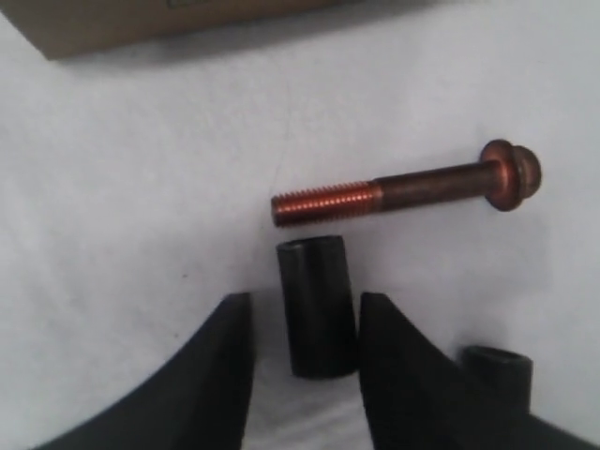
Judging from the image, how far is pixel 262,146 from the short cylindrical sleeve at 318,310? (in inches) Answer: 1.9 inches
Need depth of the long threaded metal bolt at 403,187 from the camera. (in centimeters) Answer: 13.1 centimeters
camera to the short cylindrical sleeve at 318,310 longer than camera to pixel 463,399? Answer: yes
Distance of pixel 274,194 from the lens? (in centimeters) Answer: 13.3 centimeters
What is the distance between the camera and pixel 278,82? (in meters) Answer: 0.136 meters
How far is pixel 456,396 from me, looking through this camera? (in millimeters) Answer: 72 millimeters
